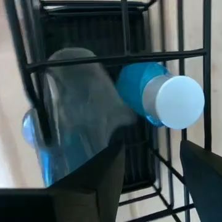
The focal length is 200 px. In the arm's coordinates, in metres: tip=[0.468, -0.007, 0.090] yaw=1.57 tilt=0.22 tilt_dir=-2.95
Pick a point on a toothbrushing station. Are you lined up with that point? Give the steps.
Toothbrushing station: pixel (90, 37)
Where the gripper would land: (149, 119)
Gap right in the image ≈ -0.055 m
Gap up in the image ≈ 0.080 m
Image right, in the arm's axes = (cos(yaw), sin(yaw)) = (cos(1.57), sin(1.57)) = (0.001, 1.000)
Image up, in the arm's axes = (-sin(yaw), cos(yaw)) = (-1.000, 0.001)
Move = gap right × image right + gap up × image up = -0.055 × (0.001, 1.000) + 0.080 × (-1.000, 0.001) = (-0.080, -0.055) m
Target = tip + move = (0.468, -0.007) + (-0.080, -0.055) = (0.388, -0.062) m
Distance to move = √((-0.080)² + (-0.055)²) = 0.097 m
Lined up (within 0.02 m)? 0.097 ≥ 0.02, so no
